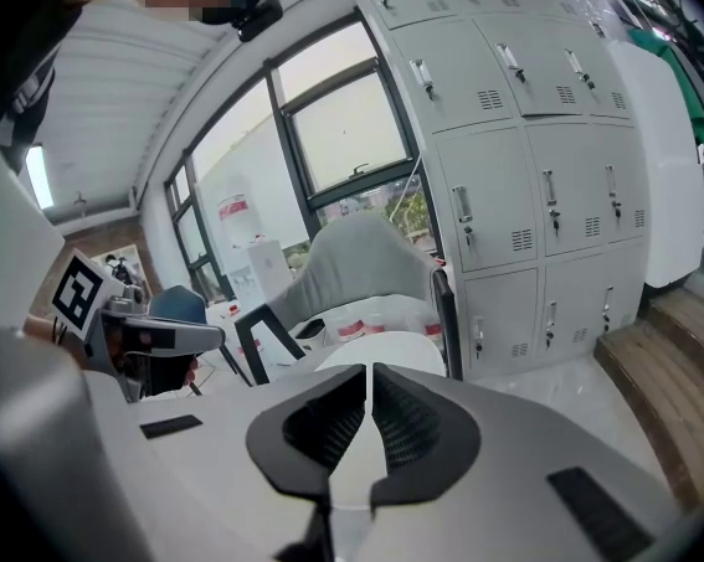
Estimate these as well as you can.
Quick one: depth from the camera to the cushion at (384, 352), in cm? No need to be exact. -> 49
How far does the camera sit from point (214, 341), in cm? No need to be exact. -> 19
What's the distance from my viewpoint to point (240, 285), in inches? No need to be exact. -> 46
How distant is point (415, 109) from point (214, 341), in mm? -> 737
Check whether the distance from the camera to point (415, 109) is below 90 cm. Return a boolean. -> true
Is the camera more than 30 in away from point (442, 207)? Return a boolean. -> false
